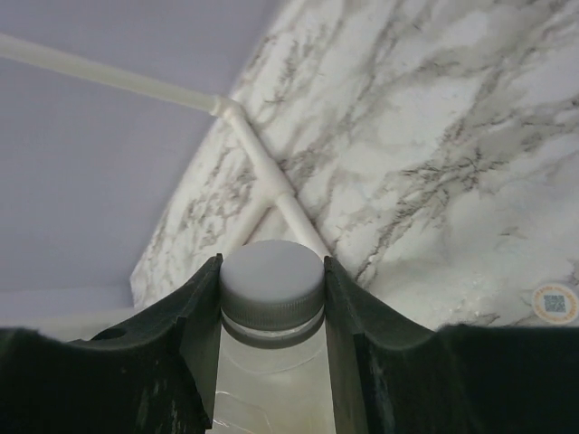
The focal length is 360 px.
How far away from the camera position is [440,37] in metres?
0.33

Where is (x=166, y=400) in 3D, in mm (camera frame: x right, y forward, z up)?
(-27, 76, -39)

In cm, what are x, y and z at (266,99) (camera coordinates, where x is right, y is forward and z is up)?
(-4.0, 54.4, 18.5)

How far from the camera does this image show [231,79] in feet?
2.02

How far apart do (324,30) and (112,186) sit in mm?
516

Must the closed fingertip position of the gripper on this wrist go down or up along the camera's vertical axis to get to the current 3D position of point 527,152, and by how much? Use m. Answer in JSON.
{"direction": "up", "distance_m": 0.072}

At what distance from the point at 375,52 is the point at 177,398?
1.311ft

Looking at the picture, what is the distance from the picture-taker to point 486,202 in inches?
11.51

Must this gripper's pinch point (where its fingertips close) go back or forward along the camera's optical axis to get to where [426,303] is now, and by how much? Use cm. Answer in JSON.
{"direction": "forward", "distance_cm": 17.7}

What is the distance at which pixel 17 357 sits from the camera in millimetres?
40

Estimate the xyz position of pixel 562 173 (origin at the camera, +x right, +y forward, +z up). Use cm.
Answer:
(19.6, 25.4, 3.4)

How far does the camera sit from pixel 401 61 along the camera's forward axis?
0.36 meters

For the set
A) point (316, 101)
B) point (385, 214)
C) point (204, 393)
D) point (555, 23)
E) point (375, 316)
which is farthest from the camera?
point (316, 101)

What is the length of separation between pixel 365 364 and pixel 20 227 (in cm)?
86.0

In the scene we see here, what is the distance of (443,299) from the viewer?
12.39 inches

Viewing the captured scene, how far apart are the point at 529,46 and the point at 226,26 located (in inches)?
16.61

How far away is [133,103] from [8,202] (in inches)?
12.47

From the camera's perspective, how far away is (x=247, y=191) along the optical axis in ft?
1.86

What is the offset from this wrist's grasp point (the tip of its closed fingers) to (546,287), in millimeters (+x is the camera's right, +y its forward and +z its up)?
(190, 105, -29)

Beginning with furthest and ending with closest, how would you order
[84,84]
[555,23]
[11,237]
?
1. [11,237]
2. [84,84]
3. [555,23]

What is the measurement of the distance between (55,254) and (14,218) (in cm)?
15.1

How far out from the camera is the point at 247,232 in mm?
529

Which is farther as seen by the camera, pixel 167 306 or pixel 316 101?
pixel 316 101

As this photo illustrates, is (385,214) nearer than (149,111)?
Yes

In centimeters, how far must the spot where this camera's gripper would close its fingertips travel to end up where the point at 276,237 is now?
35.4

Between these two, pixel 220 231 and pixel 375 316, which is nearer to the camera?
pixel 375 316

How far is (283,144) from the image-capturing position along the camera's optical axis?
19.84 inches
